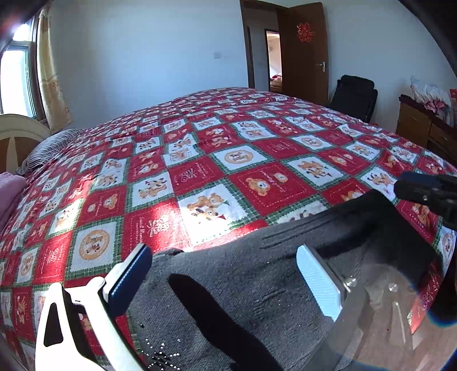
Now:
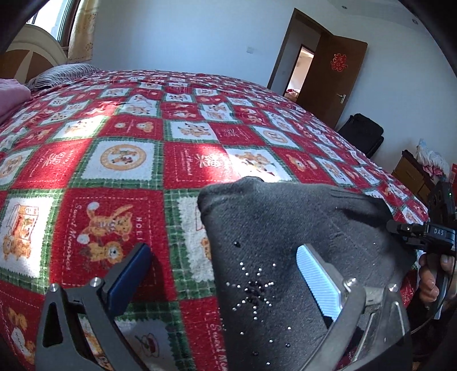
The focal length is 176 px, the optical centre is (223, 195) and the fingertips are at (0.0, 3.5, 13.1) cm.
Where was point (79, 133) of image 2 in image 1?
[65, 226]
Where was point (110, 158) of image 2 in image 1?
[85, 249]
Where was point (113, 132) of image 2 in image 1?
[86, 218]
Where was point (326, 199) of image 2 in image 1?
[249, 258]
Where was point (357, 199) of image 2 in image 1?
[310, 231]
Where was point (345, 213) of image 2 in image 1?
[290, 260]
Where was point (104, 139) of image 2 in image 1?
[80, 230]
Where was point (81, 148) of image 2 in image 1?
[67, 243]
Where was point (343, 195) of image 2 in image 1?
[283, 237]
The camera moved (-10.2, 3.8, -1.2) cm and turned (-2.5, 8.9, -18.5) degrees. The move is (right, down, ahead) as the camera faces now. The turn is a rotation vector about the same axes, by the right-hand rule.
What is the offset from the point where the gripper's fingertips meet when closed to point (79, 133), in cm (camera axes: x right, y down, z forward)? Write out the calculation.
Match in image 1: (65, 226)
Lens distortion: too large to triangulate
Estimated depth ≈ 17.5 cm
Right of the camera ≈ -20.4 cm
Down from the camera ≈ -8.7 cm
Offset = (right, down, depth) − fingertips = (-20.4, -8.7, 17.5) − (0.0, 3.5, 13.1) = (-20.4, -12.2, 4.4) cm
Between the fingers? no
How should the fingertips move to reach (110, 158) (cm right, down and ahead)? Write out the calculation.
Match in image 1: (85, 249)
Lens distortion: too large to triangulate
Estimated depth ≈ 15.6 cm
Right of the camera ≈ -12.1 cm
Down from the camera ≈ -3.9 cm
Offset = (right, down, depth) − fingertips = (-12.1, -3.9, 15.6) − (0.0, 3.5, 13.1) = (-12.1, -7.4, 2.5) cm
Between the fingers? no
